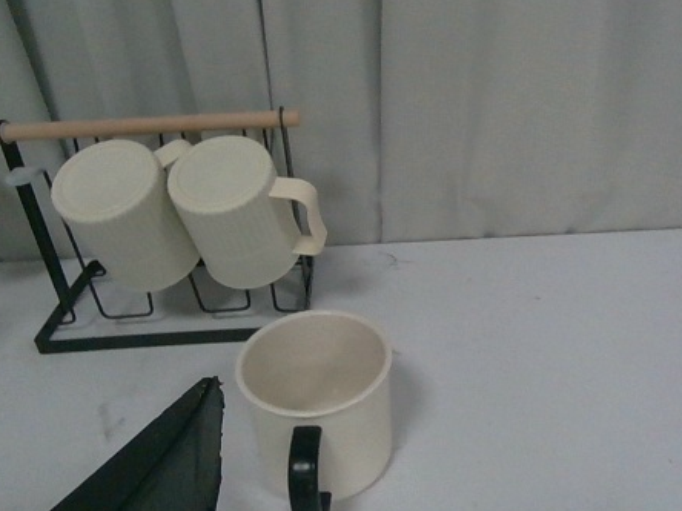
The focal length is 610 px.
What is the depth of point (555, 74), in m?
0.543
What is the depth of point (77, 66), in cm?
52.3
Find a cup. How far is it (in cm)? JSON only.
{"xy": [311, 373], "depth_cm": 43.6}
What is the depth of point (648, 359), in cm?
49.2
